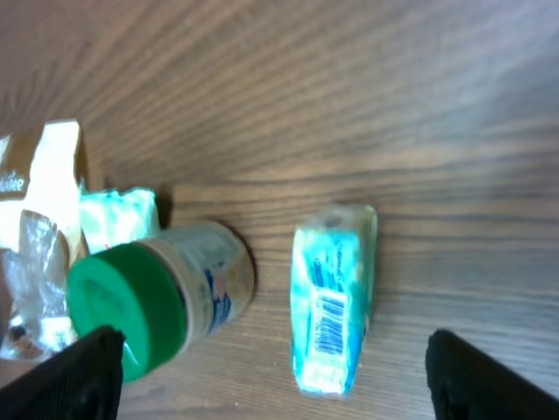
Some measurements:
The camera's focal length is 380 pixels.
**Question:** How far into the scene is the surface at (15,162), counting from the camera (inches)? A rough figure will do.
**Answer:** It's roughly 13 inches from the lens.

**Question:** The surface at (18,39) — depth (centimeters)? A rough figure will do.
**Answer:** The depth is 33 centimeters.

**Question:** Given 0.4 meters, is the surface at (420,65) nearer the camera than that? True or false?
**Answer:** True.

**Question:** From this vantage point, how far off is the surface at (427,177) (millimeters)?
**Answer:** Roughly 171 millimeters.

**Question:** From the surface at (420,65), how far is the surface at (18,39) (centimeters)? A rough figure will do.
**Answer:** About 35 centimeters, straight-line.

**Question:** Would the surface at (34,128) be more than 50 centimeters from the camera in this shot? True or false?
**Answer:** False.

